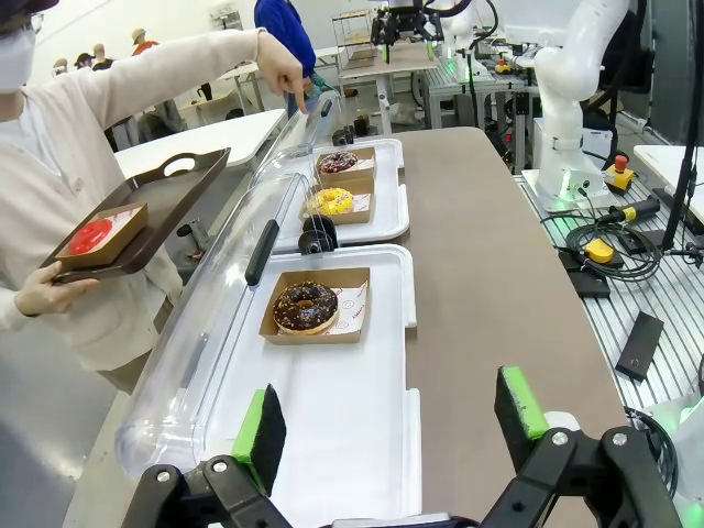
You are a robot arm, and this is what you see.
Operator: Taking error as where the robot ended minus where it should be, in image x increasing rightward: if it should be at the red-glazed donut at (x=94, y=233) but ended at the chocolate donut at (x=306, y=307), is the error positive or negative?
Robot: positive
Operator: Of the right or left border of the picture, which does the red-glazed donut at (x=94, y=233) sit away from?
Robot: right
